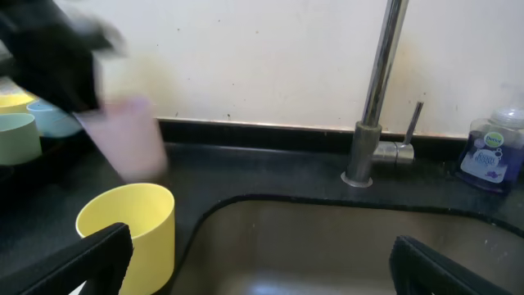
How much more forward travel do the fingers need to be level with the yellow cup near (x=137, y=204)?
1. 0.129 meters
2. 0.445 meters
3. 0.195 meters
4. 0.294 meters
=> 1
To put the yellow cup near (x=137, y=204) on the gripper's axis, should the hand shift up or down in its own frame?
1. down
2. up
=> 1
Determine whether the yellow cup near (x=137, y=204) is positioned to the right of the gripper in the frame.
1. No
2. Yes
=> 1
